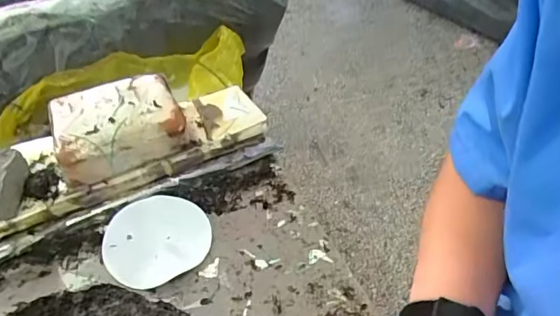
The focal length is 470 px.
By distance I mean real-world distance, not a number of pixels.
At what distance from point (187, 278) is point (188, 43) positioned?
0.54m

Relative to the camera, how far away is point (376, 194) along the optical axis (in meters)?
1.40

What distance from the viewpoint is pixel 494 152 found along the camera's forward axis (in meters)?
0.38

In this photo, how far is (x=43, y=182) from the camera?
1.721ft

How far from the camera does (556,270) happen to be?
0.896 ft

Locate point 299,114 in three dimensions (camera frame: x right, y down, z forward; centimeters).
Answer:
(7.0, -15.5, 167.2)

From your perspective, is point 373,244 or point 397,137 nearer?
point 373,244

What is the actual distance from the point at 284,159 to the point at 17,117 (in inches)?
34.10

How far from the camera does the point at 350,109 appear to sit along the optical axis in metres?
1.65

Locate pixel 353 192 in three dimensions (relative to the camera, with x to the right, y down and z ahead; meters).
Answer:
(0.222, 0.105, 1.424)

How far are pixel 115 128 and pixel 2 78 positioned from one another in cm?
35.6

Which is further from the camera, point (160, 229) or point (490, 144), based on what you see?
point (160, 229)

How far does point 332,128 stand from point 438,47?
0.85 metres

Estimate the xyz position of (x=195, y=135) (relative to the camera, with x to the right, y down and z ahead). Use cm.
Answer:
(-10.7, -2.8, 59.9)

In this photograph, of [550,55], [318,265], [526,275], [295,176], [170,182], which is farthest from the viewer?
[295,176]

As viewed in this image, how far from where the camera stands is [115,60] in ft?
2.64

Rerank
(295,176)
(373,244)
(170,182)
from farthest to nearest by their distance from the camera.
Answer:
(295,176) → (373,244) → (170,182)

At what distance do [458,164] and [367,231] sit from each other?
940 millimetres

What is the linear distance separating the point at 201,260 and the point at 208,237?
0.100 feet

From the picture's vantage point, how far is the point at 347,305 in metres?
0.48

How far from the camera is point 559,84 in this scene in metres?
0.27

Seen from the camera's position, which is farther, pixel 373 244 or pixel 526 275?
pixel 373 244

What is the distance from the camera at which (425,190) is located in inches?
54.85
